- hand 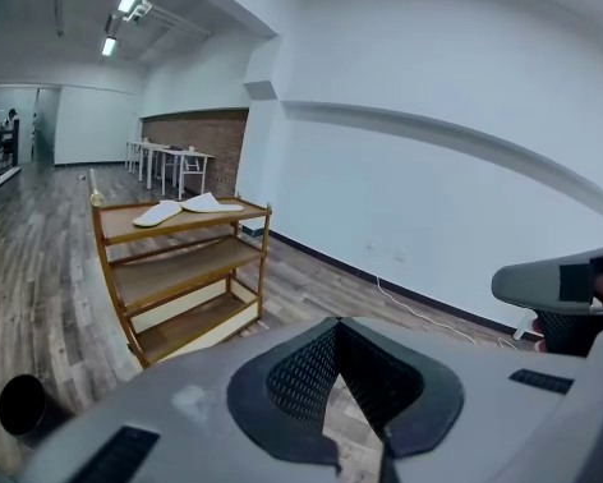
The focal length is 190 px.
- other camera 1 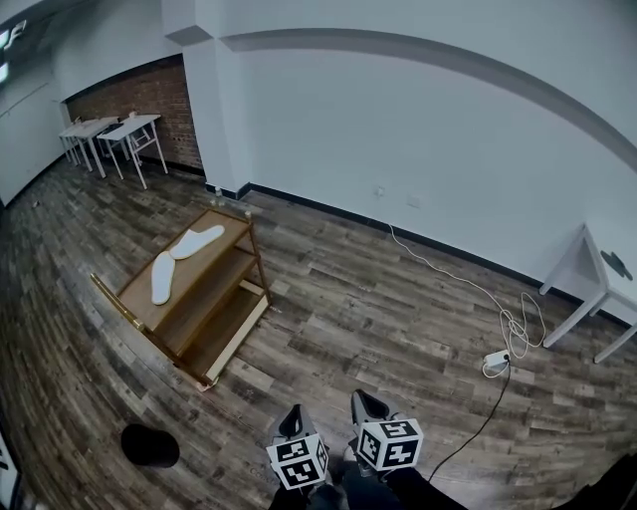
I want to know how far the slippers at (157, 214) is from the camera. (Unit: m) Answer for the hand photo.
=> It's roughly 0.63 m from the lens.
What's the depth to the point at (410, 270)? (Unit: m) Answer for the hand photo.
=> The camera is 1.51 m from the point at (410, 270).
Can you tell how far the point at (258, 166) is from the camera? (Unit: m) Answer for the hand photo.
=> Around 1.96 m.
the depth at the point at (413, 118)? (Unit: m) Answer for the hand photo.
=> It's 1.16 m away.
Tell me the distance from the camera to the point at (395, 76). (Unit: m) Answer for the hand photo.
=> It's 1.07 m away.
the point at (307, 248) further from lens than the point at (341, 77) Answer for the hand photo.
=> yes
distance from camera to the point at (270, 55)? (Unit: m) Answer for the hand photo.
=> I'd say 1.43 m.
